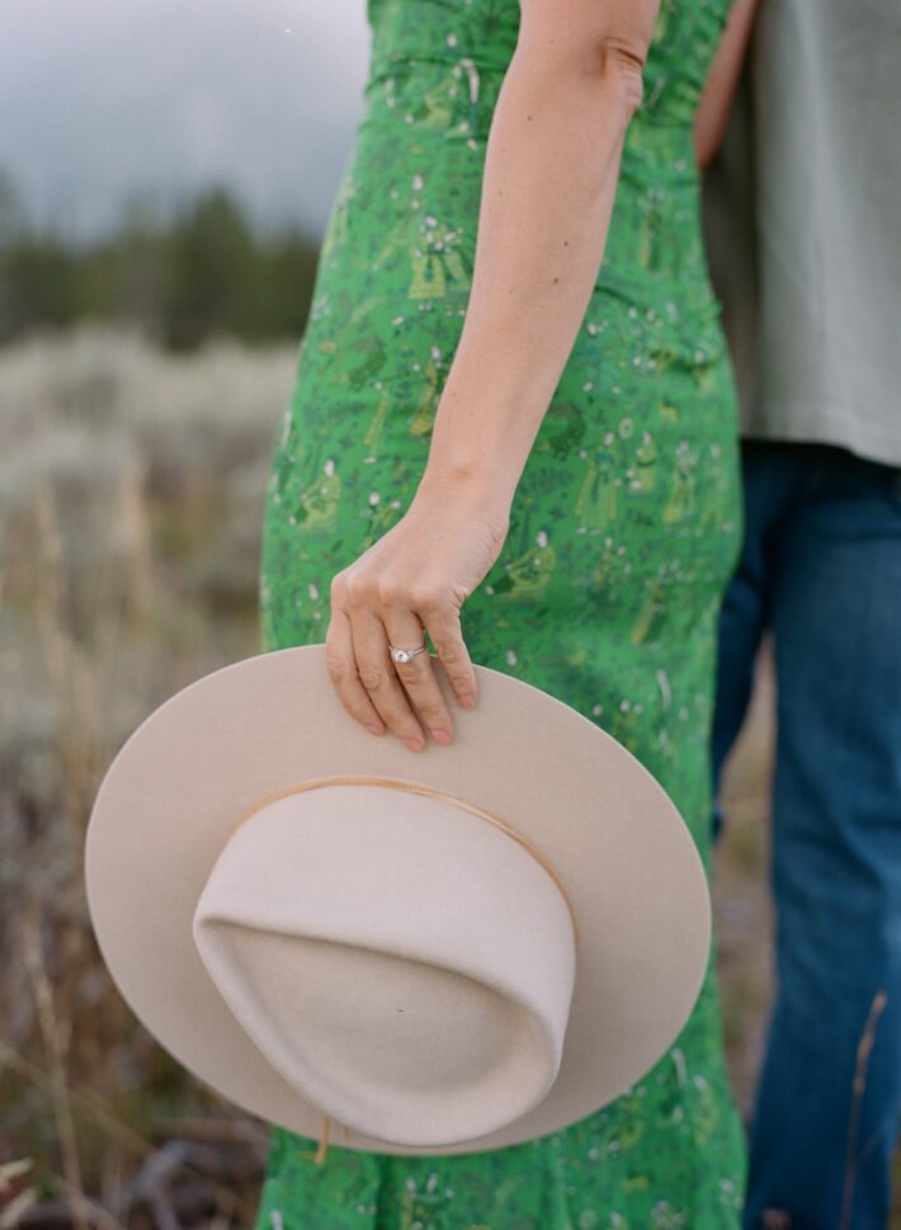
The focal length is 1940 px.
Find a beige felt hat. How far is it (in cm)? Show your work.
Position in the image: (395, 908)
Endpoints: (90, 837), (699, 979)
Size in the image = √((699 − 90)² + (979 − 837)²) = 625 px
Actual size ≈ 35.4 cm
Depth = focal length × actual size ÷ size in the image = 1940 × 35.4 ÷ 625 = 109.9 cm
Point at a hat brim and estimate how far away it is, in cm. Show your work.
Position in the image: (486, 771)
Endpoints: (90, 821), (710, 913)
Size in the image = √((710 − 90)² + (913 − 821)²) = 627 px
Actual size ≈ 36.4 cm
Depth = focal length × actual size ÷ size in the image = 1940 × 36.4 ÷ 627 = 112.6 cm
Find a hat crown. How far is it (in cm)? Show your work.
Position in the image: (391, 958)
Endpoints: (235, 837), (551, 1084)
Size in the image = √((551 − 235)² + (1084 − 837)²) = 401 px
Actual size ≈ 22.1 cm
Depth = focal length × actual size ÷ size in the image = 1940 × 22.1 ÷ 401 = 106.9 cm
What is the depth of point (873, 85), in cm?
139.7
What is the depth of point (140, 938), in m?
1.184
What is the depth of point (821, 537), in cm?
148.1
